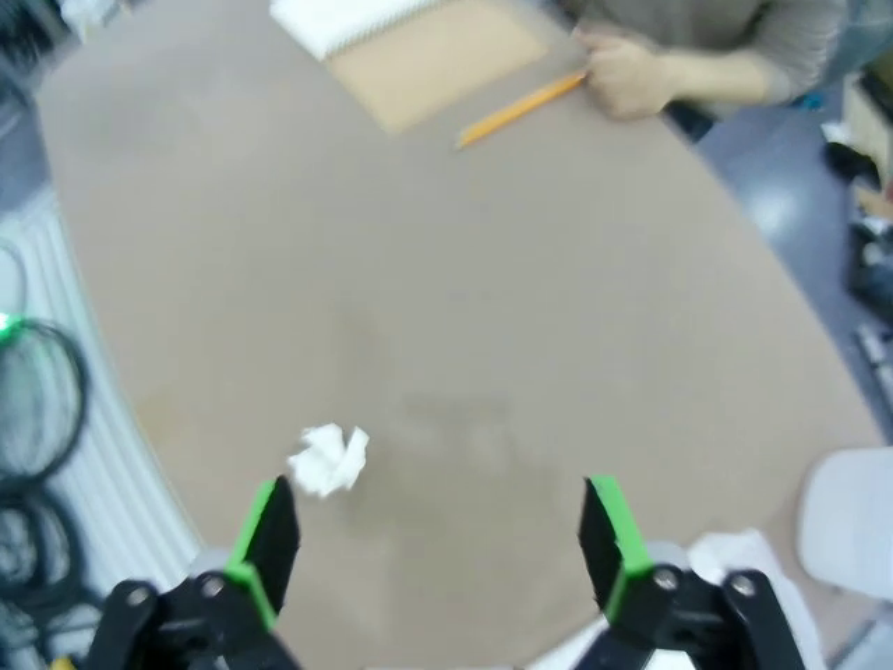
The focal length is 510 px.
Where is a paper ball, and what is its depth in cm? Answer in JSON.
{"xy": [329, 459], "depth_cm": 36.4}
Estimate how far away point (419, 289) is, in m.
0.419
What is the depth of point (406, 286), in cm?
42.0
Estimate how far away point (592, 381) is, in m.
0.406
